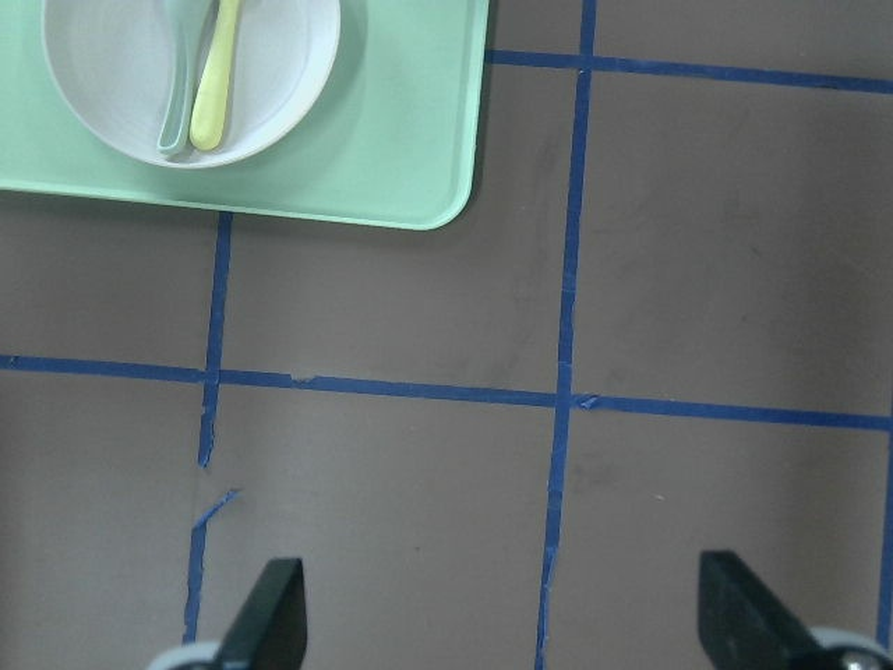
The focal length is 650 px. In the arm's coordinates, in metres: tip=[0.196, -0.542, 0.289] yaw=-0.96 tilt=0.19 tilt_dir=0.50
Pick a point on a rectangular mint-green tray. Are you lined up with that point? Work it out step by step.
Rectangular mint-green tray: at (380, 154)
Spot straight below the gripper: (463, 455)
Error right in the picture ≈ -0.053 m
Error up in the picture ≈ 0.210 m
Picture right, in the arm's axes = (cos(yaw), sin(yaw)) = (cos(-0.96), sin(-0.96)) = (0.574, -0.819)
Picture up, in the arm's axes = (-sin(yaw), cos(yaw)) = (0.819, 0.574)
Move = error right × picture right + error up × picture up = -0.053 × (0.574, -0.819) + 0.210 × (0.819, 0.574) = (0.142, 0.164) m
New position = tip + move = (0.196, -0.542) + (0.142, 0.164) = (0.338, -0.378) m
Length of the move = √(0.142² + 0.164²) = 0.217 m
Lined up (within 0.02 m)? 0.217 ≥ 0.02, so no
